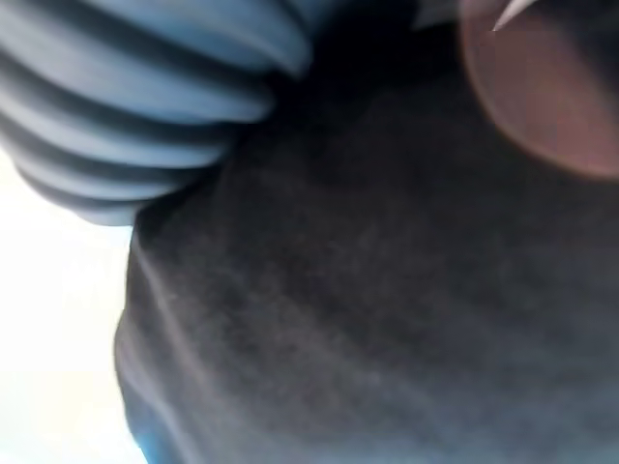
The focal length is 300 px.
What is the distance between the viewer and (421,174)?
0.09m

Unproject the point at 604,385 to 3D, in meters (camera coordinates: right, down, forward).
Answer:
(0.075, 0.033, 0.072)

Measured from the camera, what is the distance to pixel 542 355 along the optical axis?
8.2cm

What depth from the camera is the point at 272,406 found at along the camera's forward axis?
10.8 centimetres

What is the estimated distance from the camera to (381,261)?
0.10 metres

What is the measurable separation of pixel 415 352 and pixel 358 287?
0.03m

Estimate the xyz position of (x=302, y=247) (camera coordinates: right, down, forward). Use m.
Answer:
(0.003, 0.000, 0.099)

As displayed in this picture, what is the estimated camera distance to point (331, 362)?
0.10 metres

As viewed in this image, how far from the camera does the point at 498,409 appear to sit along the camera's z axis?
8.3cm

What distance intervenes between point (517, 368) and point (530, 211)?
0.143 feet

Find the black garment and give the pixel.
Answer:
(387, 291)

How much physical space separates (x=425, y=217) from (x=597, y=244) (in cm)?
4.1

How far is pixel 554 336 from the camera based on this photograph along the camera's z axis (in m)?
0.08

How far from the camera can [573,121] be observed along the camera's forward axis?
87 millimetres
